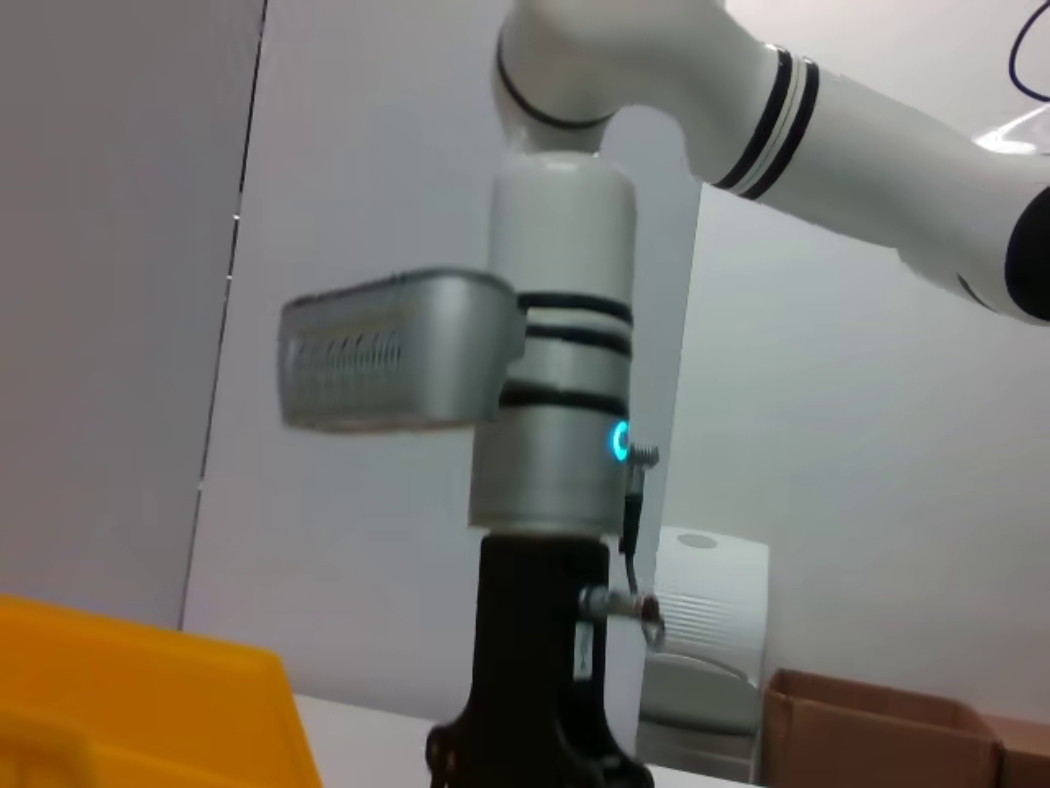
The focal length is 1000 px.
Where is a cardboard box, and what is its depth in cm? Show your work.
Pixel: (832, 731)
Endpoints: (763, 729), (990, 729)
Size in pixels = 990 - 763 = 227 px
Physical size ≈ 51.7 cm
Depth = focal length * physical size / size in pixels = 1000 * 51.7 / 227 = 227.8 cm
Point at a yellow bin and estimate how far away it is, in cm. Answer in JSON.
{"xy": [110, 705], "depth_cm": 49.2}
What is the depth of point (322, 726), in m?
0.752
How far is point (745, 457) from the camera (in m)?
2.441
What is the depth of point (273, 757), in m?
0.470
